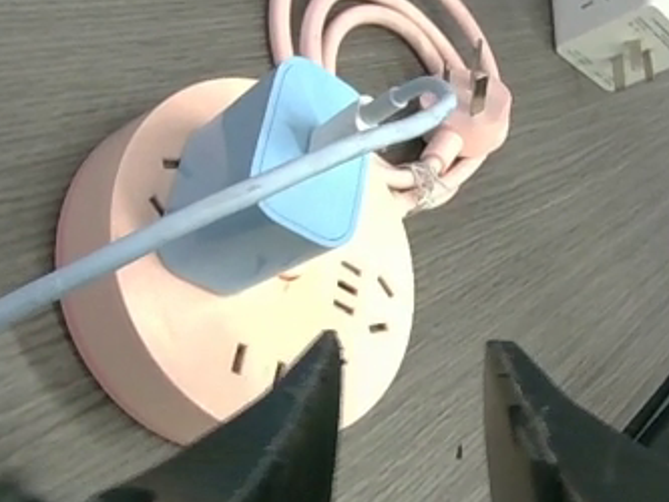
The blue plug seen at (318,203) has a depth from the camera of 167 millimeters.
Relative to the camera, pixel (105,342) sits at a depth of 191 millimeters.
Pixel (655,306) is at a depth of 422 millimeters.
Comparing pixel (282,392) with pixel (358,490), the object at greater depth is pixel (358,490).
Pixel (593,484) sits 77 millimeters from the camera.
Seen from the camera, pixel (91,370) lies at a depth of 200 millimeters.
